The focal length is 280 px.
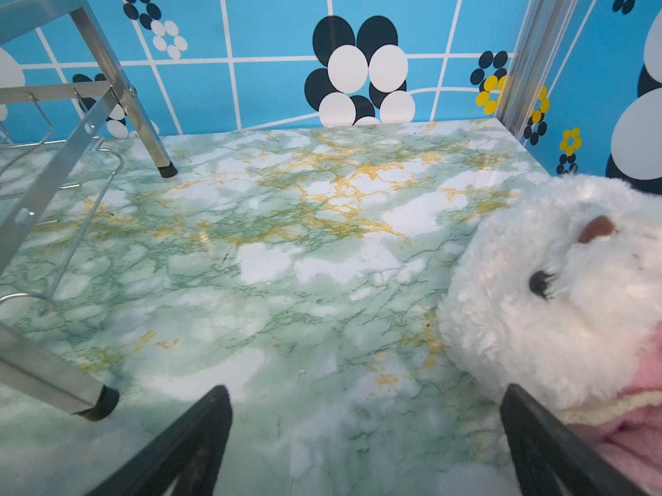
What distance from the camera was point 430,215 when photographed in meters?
0.265

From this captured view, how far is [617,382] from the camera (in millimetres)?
105

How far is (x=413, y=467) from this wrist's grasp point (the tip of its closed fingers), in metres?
0.082

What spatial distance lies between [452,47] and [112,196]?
1.497 feet

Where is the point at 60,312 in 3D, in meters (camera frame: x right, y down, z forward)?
(-0.192, 0.043, 0.220)

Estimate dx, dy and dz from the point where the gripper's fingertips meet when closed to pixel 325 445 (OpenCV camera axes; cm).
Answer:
(-1.3, 5.1, 5.7)

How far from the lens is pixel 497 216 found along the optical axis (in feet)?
0.531

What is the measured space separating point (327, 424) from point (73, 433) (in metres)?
0.139

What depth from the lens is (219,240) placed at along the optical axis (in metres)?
0.258

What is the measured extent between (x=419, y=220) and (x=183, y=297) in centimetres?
20.9

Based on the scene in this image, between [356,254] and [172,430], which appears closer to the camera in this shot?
[172,430]

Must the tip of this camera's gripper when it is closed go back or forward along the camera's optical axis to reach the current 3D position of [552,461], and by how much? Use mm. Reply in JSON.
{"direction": "back", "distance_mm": 34}

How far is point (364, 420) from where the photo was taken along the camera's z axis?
15.8cm

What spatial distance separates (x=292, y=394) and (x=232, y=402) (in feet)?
0.115

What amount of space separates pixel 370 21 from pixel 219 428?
42.9 cm

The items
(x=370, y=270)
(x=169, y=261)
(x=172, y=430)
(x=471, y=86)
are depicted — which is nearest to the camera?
(x=172, y=430)

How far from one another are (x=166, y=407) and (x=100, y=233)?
0.585 ft

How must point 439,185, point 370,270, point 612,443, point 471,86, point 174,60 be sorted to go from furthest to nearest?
point 471,86 → point 174,60 → point 439,185 → point 370,270 → point 612,443

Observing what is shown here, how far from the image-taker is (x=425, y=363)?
6.88 inches

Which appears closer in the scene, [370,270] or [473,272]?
[473,272]

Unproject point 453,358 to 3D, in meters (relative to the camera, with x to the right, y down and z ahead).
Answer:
(0.078, 0.065, 0.170)

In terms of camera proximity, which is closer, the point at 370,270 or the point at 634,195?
the point at 634,195

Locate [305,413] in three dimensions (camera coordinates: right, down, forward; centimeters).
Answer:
(-1.3, 8.9, 16.3)

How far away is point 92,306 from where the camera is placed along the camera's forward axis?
8.70 inches

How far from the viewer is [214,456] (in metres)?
0.098

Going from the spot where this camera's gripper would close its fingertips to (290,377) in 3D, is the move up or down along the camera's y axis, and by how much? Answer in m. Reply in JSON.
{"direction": "down", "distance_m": 0.026}

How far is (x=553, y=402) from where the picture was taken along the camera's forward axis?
117 millimetres
